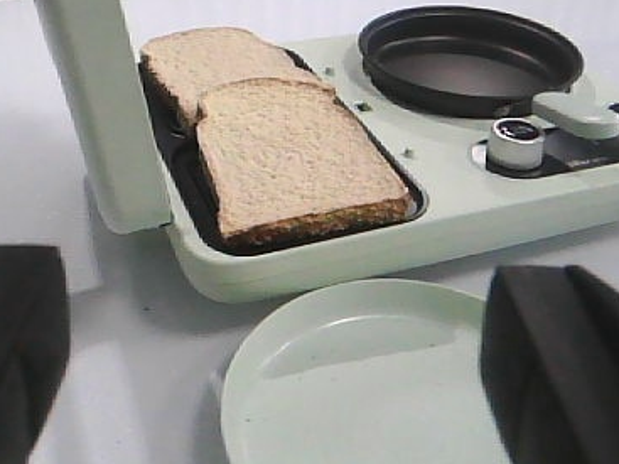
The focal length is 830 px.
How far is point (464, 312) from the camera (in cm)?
46.1
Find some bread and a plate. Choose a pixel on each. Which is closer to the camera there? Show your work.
Bread: pixel (297, 171), depth ≈ 47.5 cm
Plate: pixel (365, 447), depth ≈ 39.4 cm
Depths: 39.4 < 47.5
Closer: plate
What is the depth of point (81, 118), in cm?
36.0
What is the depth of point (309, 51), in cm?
65.9
